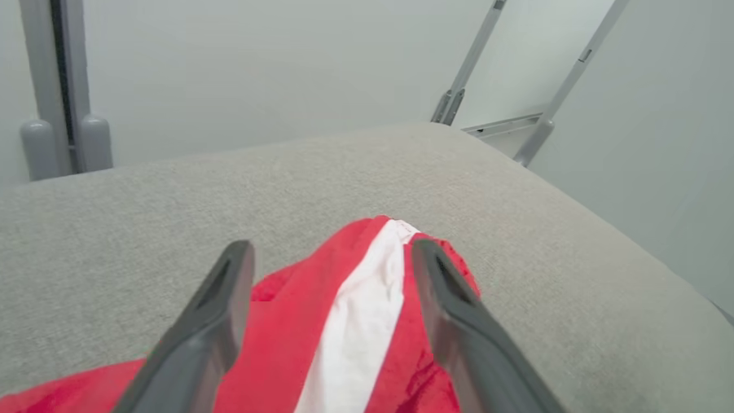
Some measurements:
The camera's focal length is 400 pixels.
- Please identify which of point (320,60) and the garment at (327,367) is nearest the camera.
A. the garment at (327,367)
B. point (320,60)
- A. the garment at (327,367)
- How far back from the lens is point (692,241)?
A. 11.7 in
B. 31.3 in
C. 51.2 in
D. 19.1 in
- B. 31.3 in
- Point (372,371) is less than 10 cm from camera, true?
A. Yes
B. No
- B. No
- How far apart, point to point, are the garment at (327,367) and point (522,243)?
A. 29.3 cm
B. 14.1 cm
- A. 29.3 cm
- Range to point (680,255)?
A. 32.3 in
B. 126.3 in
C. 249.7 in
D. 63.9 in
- A. 32.3 in
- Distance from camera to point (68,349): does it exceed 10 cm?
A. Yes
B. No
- A. Yes
